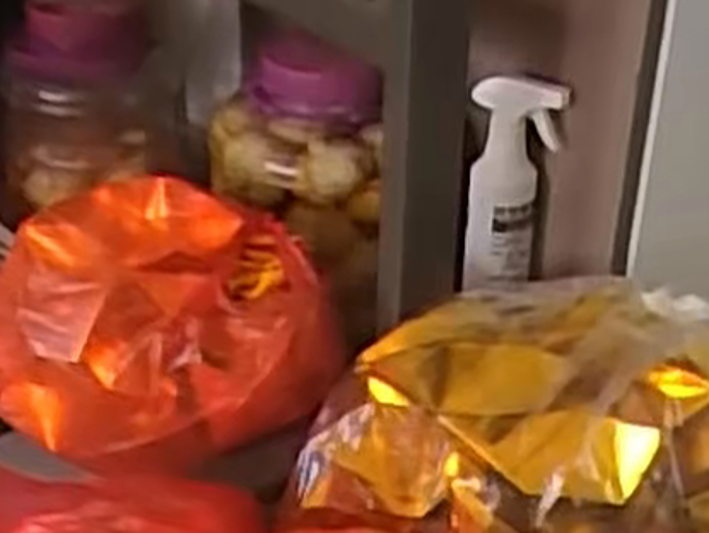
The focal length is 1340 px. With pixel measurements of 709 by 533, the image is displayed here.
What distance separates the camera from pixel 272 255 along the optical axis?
3.533 ft

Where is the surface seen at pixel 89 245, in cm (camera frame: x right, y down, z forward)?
(-20.6, -1.7, 102.8)

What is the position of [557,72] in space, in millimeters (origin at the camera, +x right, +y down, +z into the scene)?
(169, -162, 1137)

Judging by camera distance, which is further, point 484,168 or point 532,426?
point 484,168

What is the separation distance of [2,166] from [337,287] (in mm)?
357

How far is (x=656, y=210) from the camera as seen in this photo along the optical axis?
4.179ft

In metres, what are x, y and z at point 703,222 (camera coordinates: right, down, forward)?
(0.332, -0.041, 1.312)

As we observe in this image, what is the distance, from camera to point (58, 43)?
121.7 centimetres

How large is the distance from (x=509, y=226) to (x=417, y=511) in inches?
12.27

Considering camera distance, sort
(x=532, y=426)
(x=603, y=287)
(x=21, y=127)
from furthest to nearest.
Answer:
1. (x=21, y=127)
2. (x=603, y=287)
3. (x=532, y=426)

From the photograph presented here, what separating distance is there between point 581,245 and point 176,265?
1.327 ft

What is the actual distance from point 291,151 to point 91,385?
265 millimetres

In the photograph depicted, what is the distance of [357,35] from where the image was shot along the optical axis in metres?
1.052

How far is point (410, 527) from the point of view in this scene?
97.0 centimetres

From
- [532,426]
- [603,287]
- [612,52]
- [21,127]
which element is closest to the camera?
[532,426]

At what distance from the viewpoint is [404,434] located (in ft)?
3.204

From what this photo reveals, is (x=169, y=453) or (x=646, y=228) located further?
(x=646, y=228)

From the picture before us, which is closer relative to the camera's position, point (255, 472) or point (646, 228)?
point (255, 472)

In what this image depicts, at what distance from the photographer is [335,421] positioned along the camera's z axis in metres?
0.991

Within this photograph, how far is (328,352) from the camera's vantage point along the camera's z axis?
1096 millimetres

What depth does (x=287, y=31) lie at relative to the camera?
3.669ft

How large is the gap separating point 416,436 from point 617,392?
0.474 ft

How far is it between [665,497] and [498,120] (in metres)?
0.374
